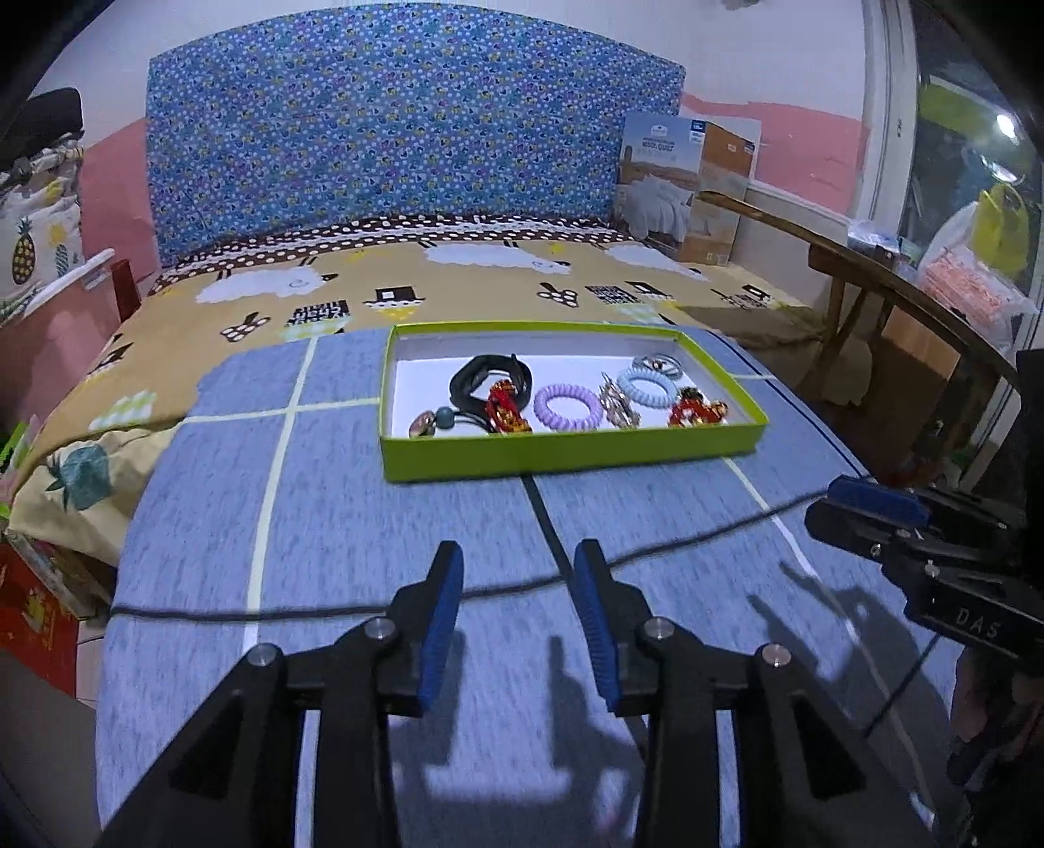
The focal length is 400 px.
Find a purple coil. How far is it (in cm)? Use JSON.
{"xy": [563, 390], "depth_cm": 30.6}
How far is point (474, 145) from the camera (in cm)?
104.9
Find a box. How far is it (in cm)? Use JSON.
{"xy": [425, 354], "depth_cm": 33.5}
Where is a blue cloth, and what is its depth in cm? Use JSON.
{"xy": [520, 755], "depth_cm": 12.2}
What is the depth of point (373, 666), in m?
0.066
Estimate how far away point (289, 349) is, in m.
0.338
